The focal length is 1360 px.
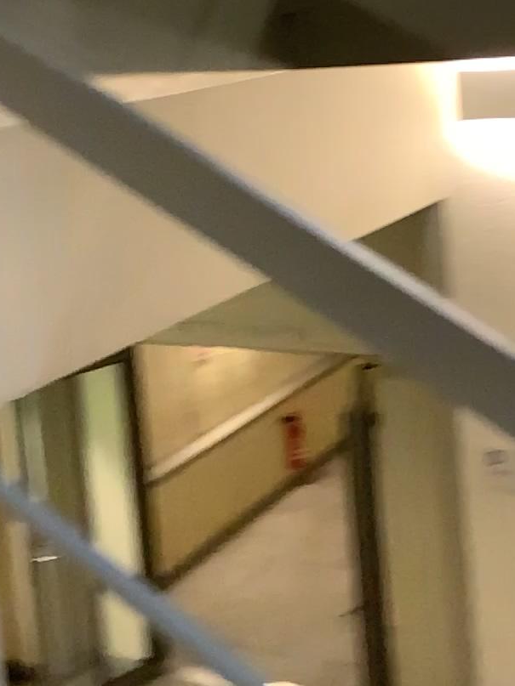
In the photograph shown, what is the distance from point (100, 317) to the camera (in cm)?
427

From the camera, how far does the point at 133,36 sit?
3608 millimetres

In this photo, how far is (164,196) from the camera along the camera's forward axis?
54.8 inches

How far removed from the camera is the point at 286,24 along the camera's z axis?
4234 millimetres

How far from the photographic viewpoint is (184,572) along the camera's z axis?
169cm

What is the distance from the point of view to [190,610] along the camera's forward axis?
163 centimetres

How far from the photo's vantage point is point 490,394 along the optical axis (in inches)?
52.9

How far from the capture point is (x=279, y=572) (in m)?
1.64

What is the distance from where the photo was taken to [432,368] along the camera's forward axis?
4.42ft
